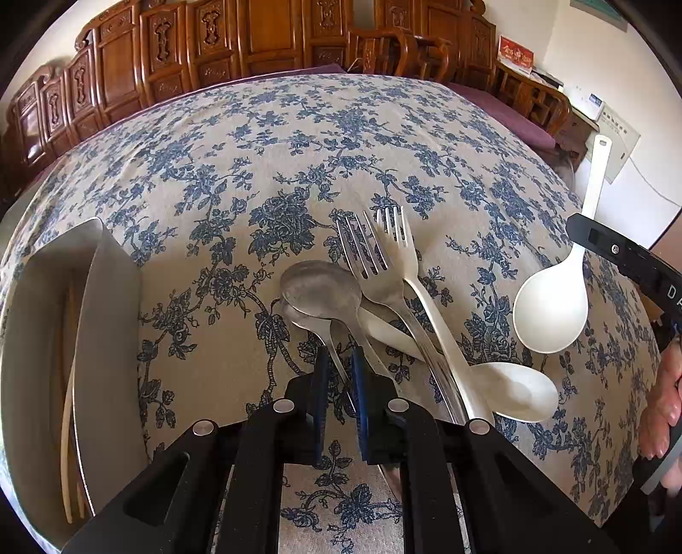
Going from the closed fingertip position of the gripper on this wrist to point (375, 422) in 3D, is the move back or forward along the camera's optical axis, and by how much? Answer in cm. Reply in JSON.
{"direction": "back", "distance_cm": 5.7}

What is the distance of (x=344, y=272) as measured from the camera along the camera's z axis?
0.16 metres

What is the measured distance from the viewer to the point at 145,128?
0.962ft

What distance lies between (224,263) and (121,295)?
74 millimetres

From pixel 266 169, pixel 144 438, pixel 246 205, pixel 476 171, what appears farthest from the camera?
pixel 476 171

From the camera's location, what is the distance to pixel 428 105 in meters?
0.35

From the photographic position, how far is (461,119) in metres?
0.33

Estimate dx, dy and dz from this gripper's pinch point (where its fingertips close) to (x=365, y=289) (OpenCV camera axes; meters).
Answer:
(0.015, -0.035, 0.025)

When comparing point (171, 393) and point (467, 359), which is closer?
point (171, 393)

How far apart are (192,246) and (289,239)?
0.240 feet

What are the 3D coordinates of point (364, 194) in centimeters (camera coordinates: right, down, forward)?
(1.9, -7.8, 20.2)

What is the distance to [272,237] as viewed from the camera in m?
0.17

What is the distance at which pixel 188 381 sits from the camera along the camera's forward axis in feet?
0.40

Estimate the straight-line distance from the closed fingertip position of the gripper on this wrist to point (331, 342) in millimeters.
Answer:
10

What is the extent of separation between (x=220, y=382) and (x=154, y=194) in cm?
20.0

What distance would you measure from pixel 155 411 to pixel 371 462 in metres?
0.12

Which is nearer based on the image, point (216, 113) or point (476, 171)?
point (476, 171)

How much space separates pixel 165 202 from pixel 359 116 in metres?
0.26

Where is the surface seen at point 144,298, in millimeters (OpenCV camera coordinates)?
(-135, 6, 143)

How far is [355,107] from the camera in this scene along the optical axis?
30.8 cm

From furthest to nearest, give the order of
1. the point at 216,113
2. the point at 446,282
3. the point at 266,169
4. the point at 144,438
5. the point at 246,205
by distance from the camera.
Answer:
the point at 216,113, the point at 266,169, the point at 246,205, the point at 446,282, the point at 144,438

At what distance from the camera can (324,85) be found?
367 mm

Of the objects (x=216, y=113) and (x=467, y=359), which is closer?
(x=467, y=359)

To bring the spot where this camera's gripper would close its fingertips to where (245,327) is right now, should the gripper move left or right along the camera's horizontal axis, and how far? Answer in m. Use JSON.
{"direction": "left", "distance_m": 0.053}

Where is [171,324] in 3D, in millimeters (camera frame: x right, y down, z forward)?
(-104, 21, 137)

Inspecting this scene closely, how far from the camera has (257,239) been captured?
0.17 metres

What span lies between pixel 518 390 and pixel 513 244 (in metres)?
0.13
